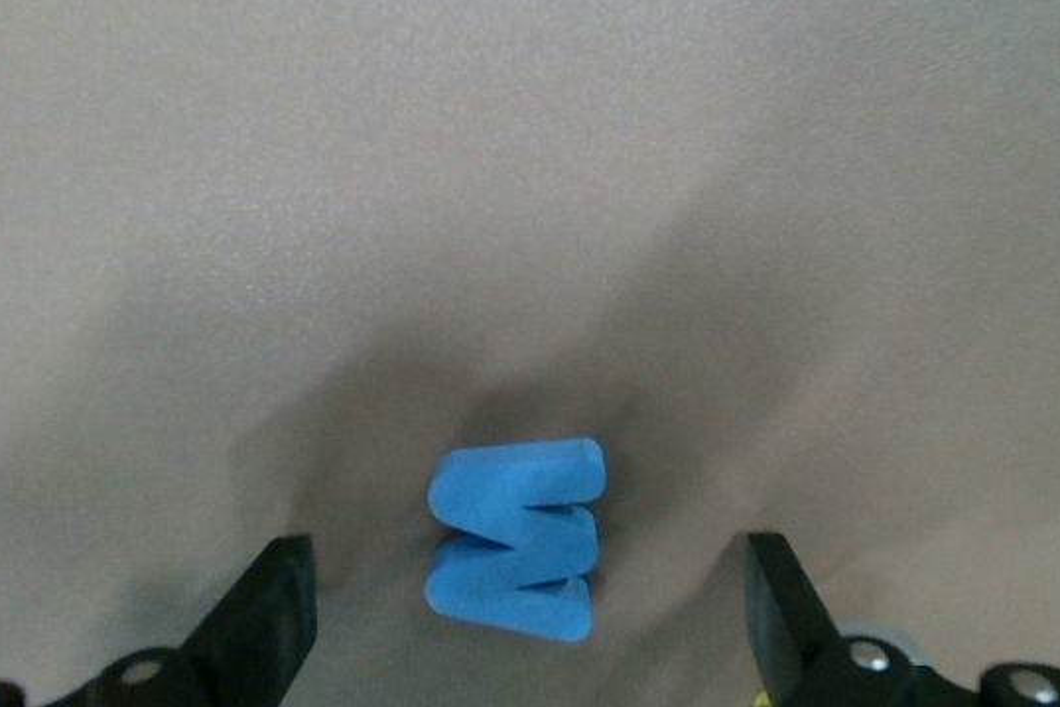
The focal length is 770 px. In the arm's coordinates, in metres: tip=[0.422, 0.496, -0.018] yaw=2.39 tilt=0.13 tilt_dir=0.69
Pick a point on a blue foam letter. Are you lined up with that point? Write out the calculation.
Blue foam letter: pixel (509, 574)
Spot straight below the gripper: (531, 548)
Offset right in the picture ≈ -0.002 m
Offset up in the picture ≈ 0.011 m, after correcting for the viewing angle (in raw pixels, the point is below the landing spot)
Picture right, in the arm's axes = (cos(yaw), sin(yaw)) = (cos(2.39), sin(2.39)) = (-0.731, 0.683)
Picture up, in the arm's axes = (-sin(yaw), cos(yaw)) = (-0.683, -0.731)
Move = offset right × picture right + offset up × picture up = -0.002 × (-0.731, 0.683) + 0.011 × (-0.683, -0.731) = (-0.006, -0.009) m
Goal = tip + move = (0.422, 0.496) + (-0.006, -0.009) = (0.416, 0.487) m
Length of the move = √((-0.006)² + (-0.009)²) = 0.011 m
Lined up (within 0.02 m)? 0.011 < 0.02, so yes
